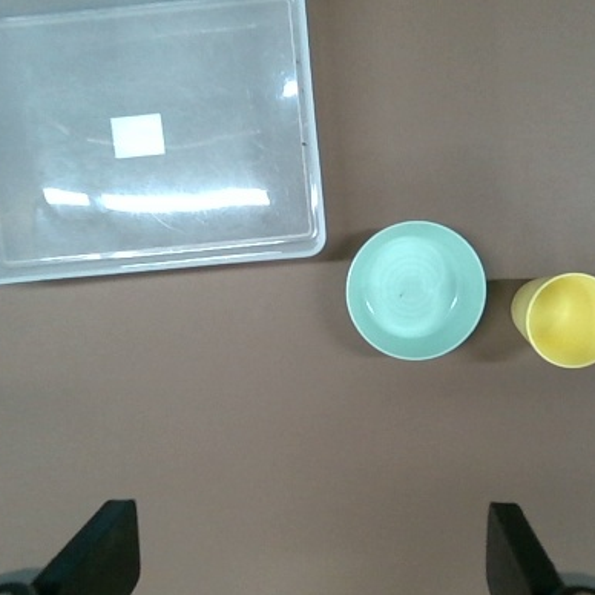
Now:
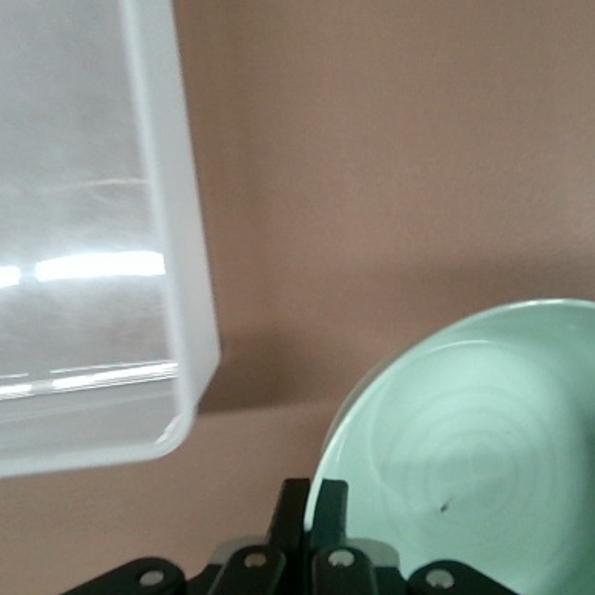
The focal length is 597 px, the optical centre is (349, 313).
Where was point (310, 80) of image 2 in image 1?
[373, 86]
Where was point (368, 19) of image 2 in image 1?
[405, 54]
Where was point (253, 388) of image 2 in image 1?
[337, 249]
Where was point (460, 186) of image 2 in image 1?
[450, 145]
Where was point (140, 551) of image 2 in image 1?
[274, 334]
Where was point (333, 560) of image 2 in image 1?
on the gripper
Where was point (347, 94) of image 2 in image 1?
[392, 94]
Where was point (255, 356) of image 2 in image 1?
[338, 232]
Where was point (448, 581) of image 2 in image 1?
on the gripper
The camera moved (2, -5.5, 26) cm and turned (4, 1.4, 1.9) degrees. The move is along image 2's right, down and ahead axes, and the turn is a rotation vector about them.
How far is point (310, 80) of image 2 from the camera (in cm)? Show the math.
In image 1: (373, 86)
Lens distortion: small
Without the rotation = (373, 86) rotated by (-4, -1.4, -1.9) degrees = (351, 132)
Parallax in y = 132 - 80 = 52 px
Pixels from centre = 132 - 313 = -181 px
Depth = (focal length * move down - pixels from centre * move ahead) / parallax = (597 * (-5.5) - (-181) * 26) / 52 = (-3283.5 - (-4706)) / 52 = 1422.5 / 52 = 27.4 cm
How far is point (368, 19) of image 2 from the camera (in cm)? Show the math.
In image 1: (405, 54)
Lens distortion: small
Without the rotation = (405, 54) rotated by (-4, -1.4, -1.9) degrees = (381, 101)
Parallax in y = 101 - 19 = 82 px
Pixels from centre = 101 - 313 = -212 px
Depth = (focal length * move down - pixels from centre * move ahead) / parallax = (597 * (-5.5) - (-212) * 26) / 82 = (-3283.5 - (-5512)) / 82 = 2228.5 / 82 = 27.2 cm
